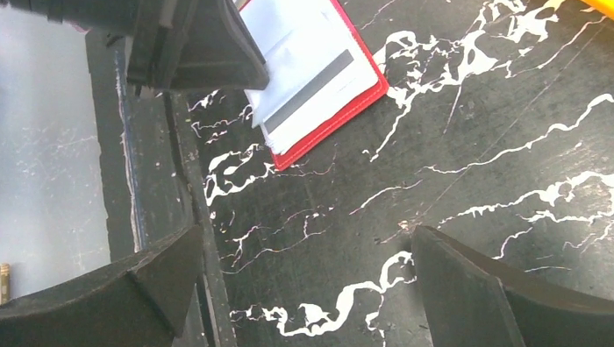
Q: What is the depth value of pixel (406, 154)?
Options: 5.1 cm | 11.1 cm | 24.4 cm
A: 24.4 cm
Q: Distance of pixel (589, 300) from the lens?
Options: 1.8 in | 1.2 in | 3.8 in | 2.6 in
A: 2.6 in
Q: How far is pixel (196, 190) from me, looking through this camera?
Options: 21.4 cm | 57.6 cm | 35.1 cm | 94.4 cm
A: 35.1 cm
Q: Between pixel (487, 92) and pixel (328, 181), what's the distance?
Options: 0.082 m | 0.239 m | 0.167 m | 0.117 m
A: 0.117 m
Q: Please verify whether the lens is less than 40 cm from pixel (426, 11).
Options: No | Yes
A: Yes
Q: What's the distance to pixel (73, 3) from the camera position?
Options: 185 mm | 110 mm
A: 185 mm
